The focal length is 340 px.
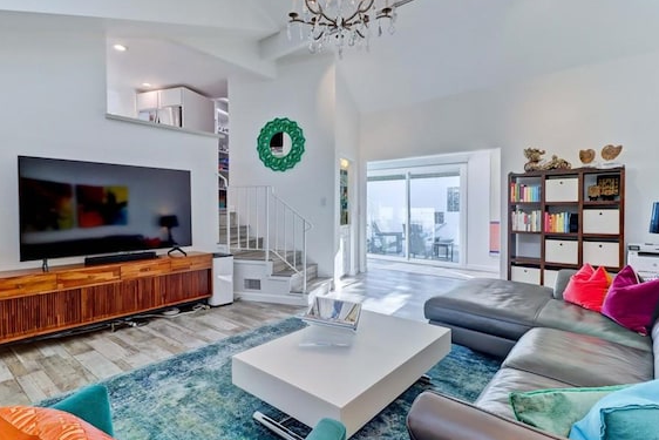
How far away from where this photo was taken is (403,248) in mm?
7833

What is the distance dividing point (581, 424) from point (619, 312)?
1.76 meters

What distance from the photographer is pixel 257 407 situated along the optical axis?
2037 mm

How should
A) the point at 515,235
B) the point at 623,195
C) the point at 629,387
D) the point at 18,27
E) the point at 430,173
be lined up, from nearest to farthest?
the point at 629,387
the point at 18,27
the point at 623,195
the point at 515,235
the point at 430,173

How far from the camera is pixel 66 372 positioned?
245cm

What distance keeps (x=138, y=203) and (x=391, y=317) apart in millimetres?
2920

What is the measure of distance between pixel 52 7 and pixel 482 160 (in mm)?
6693

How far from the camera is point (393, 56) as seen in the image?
5039 millimetres

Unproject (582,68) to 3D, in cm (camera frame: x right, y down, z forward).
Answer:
(308, -185, 431)

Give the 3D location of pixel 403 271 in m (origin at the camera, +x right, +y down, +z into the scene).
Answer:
(1.39, 0.98, 6.51)

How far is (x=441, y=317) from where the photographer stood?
2.82 meters

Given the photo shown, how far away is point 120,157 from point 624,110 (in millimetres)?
5800

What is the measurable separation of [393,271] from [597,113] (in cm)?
378

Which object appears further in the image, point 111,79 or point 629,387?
point 111,79

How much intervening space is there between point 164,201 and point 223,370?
2.24 m

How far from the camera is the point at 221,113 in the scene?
23.1 ft

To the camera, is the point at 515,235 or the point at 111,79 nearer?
the point at 515,235

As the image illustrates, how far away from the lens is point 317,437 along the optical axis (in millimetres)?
854

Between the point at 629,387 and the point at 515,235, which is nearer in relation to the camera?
the point at 629,387

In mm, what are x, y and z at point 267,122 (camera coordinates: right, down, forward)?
(-1019, -1590, 5571)

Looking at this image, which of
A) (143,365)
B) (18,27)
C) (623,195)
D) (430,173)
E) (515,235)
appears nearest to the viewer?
(143,365)

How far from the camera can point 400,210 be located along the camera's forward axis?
26.2 ft

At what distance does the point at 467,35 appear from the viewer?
14.6 feet
